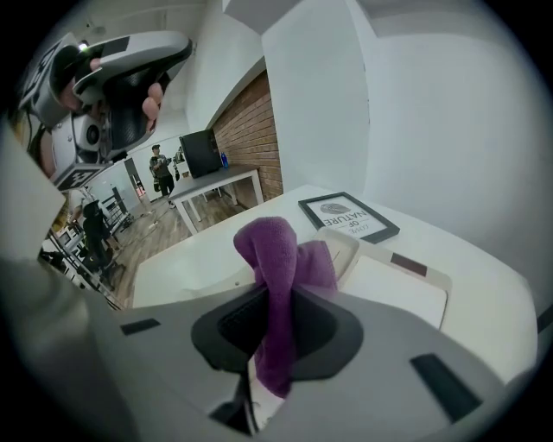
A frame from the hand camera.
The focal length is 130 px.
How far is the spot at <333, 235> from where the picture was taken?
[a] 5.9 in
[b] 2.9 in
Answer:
[a] 5.9 in
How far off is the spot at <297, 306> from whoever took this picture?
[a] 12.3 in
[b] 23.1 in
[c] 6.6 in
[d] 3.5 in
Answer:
[d] 3.5 in
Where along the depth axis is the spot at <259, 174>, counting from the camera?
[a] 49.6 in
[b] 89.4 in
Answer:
[a] 49.6 in
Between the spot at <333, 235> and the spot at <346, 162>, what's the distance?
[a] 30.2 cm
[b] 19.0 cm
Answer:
[a] 30.2 cm
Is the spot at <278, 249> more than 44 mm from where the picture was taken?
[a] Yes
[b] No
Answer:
[a] Yes
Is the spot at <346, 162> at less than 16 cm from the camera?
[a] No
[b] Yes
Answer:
[a] No
